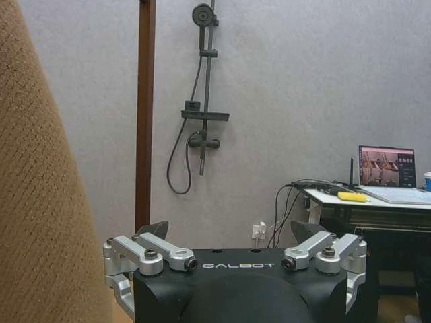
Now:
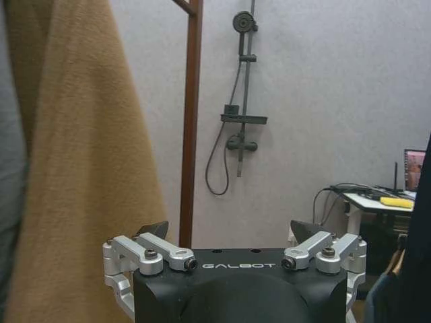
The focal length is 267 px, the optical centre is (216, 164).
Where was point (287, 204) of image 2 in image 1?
[250, 201]
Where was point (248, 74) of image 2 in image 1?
[209, 70]
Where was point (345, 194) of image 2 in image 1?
[306, 190]
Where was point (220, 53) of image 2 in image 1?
[180, 47]
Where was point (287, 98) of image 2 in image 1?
[249, 95]
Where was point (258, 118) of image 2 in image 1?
[220, 114]
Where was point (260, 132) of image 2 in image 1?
[222, 130]
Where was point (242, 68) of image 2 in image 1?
[202, 64]
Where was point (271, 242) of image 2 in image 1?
[235, 240]
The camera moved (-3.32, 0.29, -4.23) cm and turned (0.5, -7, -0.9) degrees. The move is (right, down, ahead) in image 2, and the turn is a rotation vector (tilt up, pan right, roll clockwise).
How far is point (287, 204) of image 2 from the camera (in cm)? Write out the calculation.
Same point in image 1: (250, 201)
Lens distortion: small
Without the rotation = (250, 201) rotated by (-0.5, 7, 0.9) degrees = (283, 205)
Parallax in x = 283 − 287 = -4 px, too small to triangulate
Depth by eye ≈ 172.5 cm
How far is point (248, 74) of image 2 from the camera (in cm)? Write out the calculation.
Same point in image 1: (209, 70)
Lens distortion: small
Without the rotation = (209, 70) rotated by (-0.5, 7, 0.9) degrees = (243, 72)
Parallax in x = 243 − 248 = -5 px, too small to triangulate
Depth by eye ≈ 161.8 cm
